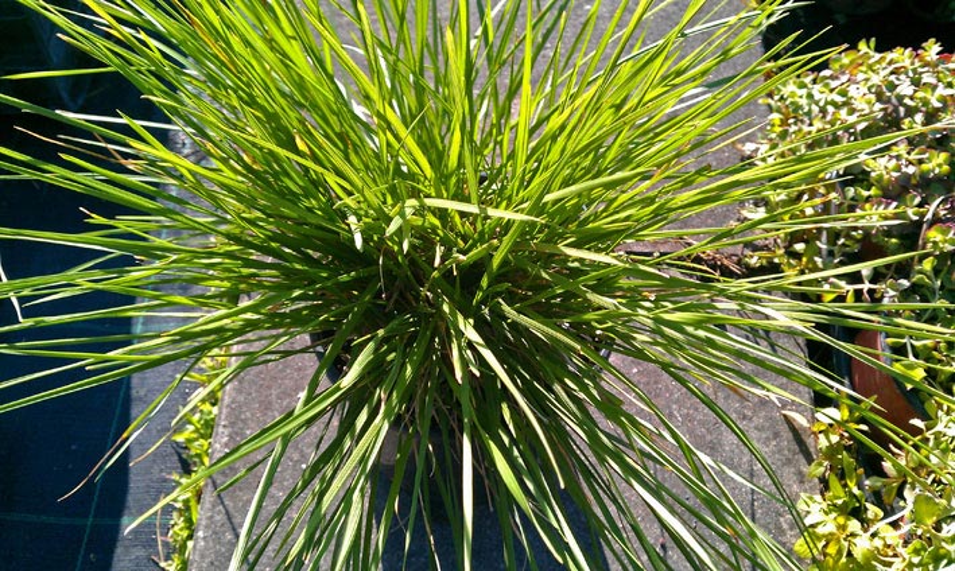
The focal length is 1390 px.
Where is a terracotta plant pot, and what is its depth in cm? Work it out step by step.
Pixel: (882, 389)
Endpoints: (857, 334), (912, 435)
Apparent size = √((912 - 857)² + (435 - 334)²) = 115 px
Actual size ≈ 8.5 cm
Distance = focal length × actual size / apparent size = 1390 × 8.5 / 115 = 102.7 cm
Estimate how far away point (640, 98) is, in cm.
81.5
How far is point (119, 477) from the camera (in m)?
1.18
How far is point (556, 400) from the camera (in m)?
0.84
